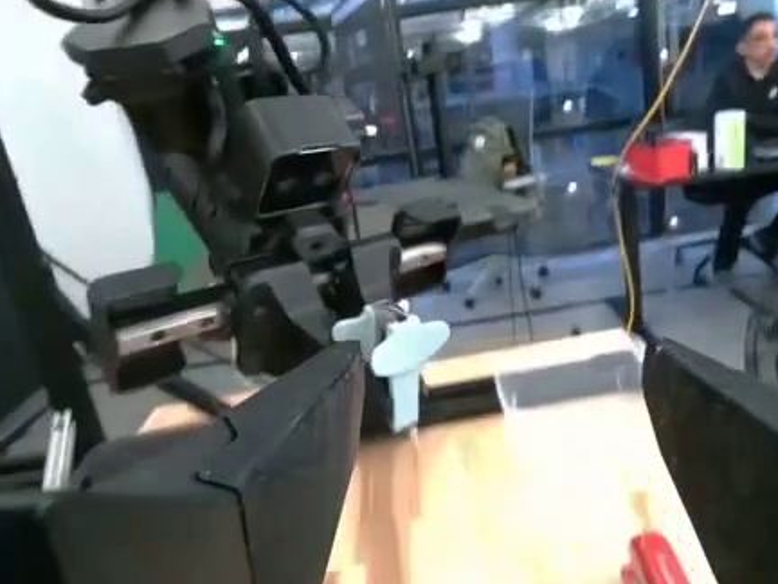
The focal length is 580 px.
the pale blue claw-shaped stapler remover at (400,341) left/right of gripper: left
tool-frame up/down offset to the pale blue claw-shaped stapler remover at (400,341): 51 millimeters down
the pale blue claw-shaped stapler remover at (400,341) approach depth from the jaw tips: 102 millimeters
